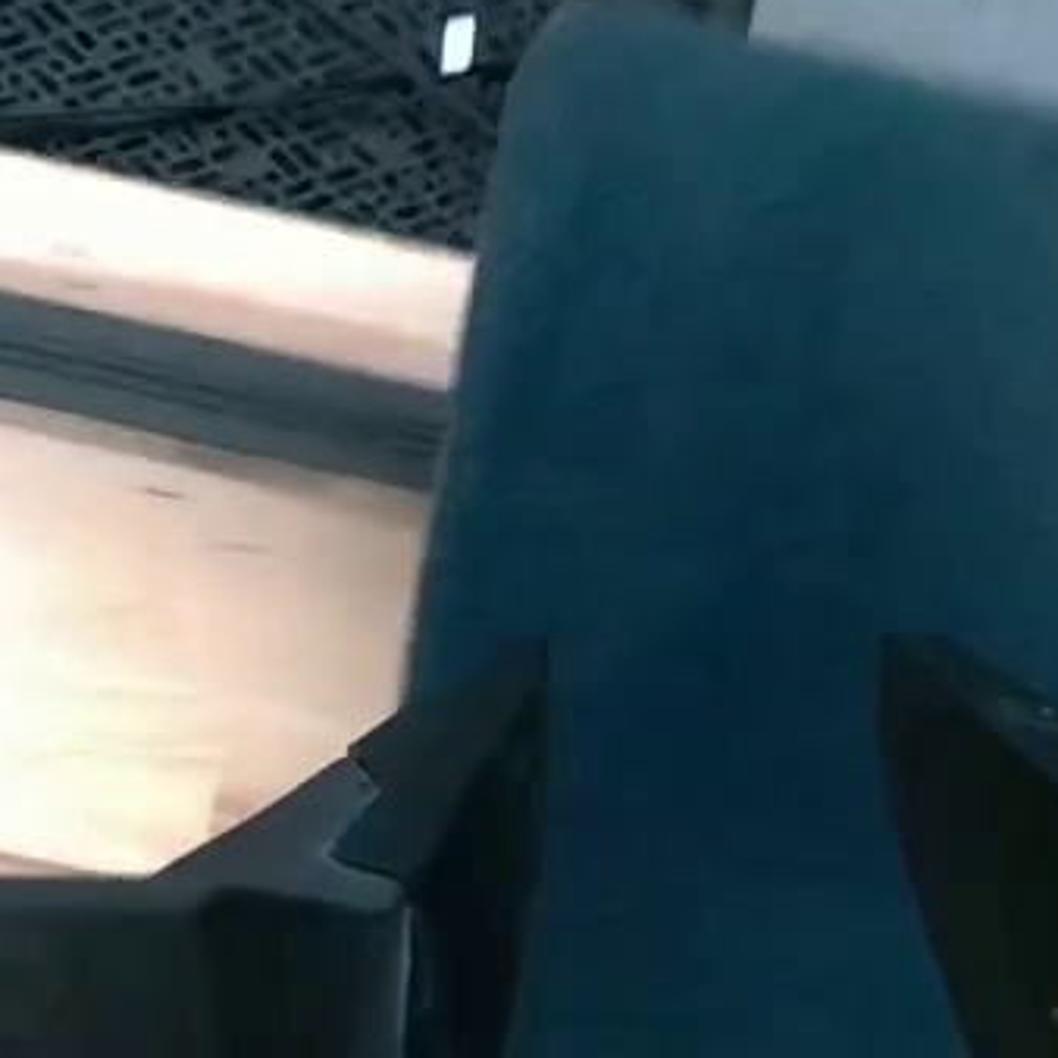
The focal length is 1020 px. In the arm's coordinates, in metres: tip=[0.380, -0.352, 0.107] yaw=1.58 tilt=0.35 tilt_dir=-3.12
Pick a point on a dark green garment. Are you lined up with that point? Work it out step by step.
Dark green garment: pixel (1006, 402)
Going straight down, the gripper lands at: (685, 620)
Offset right in the image ≈ 0.045 m
Offset up in the image ≈ 0.032 m
Image right, in the arm's axes = (cos(yaw), sin(yaw)) = (cos(1.58), sin(1.58)) = (-0.009, 1.000)
Image up, in the arm's axes = (-sin(yaw), cos(yaw)) = (-1.000, -0.009)
Move = offset right × image right + offset up × image up = 0.045 × (-0.009, 1.000) + 0.032 × (-1.000, -0.009) = (-0.032, 0.045) m
New position = tip + move = (0.380, -0.352) + (-0.032, 0.045) = (0.348, -0.307) m
Distance to move = √((-0.032)² + 0.045²) = 0.055 m
Lined up (within 0.02 m)? 0.055 ≥ 0.02, so no
